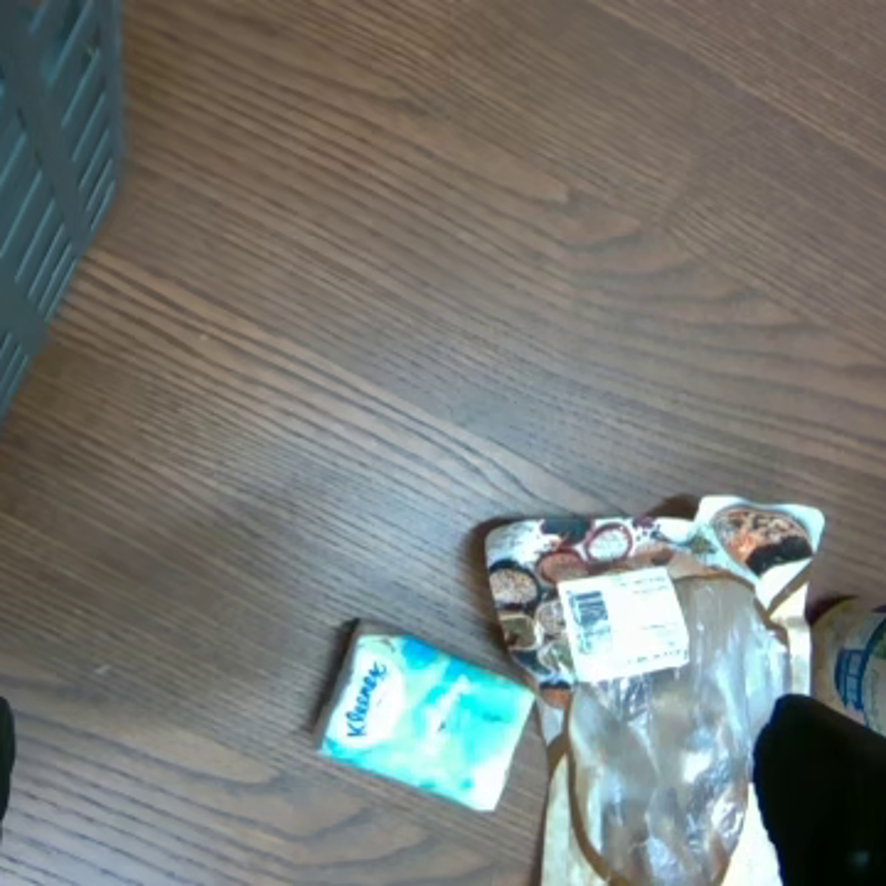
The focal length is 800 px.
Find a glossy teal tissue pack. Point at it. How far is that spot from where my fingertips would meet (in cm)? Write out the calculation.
Where the fingertips would meet: pixel (366, 728), depth: about 9.5 cm
Glossy teal tissue pack: pixel (424, 714), depth: about 30.9 cm
Forward = object depth - fingertip depth = 30.9 - 9.5 = 21.4 cm
Right of the fingertips: about 2.0 cm
Down from the fingertips: about 7.1 cm
Distance = sqrt(forward^2 + right^2 + down^2) = sqrt(21.4^2 + 2.0^2 + 7.1^2) = 22.6 cm
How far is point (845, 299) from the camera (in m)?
0.387
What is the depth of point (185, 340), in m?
0.332
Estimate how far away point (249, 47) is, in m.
0.344
